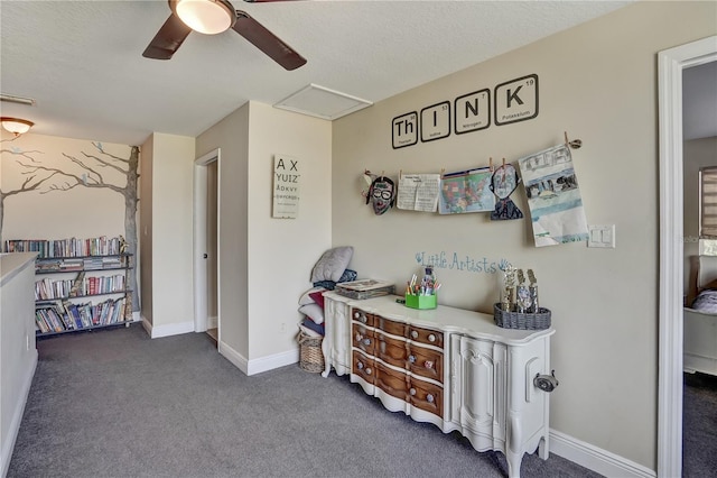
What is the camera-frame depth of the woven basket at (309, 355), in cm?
313.9
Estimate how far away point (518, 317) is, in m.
1.914
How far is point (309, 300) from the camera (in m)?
3.301
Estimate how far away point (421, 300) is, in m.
2.432
